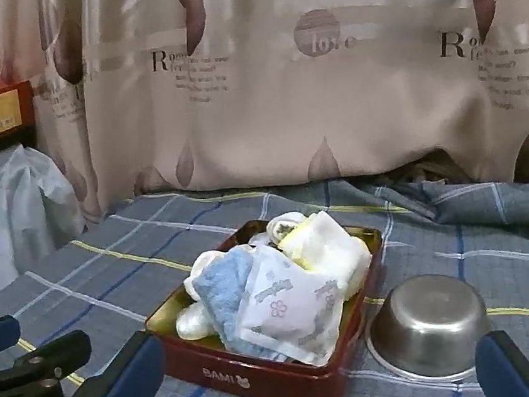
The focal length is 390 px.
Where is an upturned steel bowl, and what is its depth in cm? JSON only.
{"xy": [426, 324], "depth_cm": 30.9}
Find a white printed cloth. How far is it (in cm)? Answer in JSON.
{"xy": [288, 310], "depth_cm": 30.1}
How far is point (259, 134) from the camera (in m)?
0.619
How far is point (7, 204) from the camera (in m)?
0.744
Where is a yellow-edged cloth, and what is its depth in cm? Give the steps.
Position in the image: (323, 240)
Endpoints: (296, 226), (364, 281)
Apparent size = sqrt((364 - 296)**2 + (281 - 226)**2) = 87 px
Real size ~ 9.0 cm
Depth = focal length * real size / apparent size = 390 * 9.0 / 87 = 40.3 cm
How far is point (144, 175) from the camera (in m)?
0.781
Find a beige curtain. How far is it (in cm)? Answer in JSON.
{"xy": [323, 17], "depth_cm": 54.7}
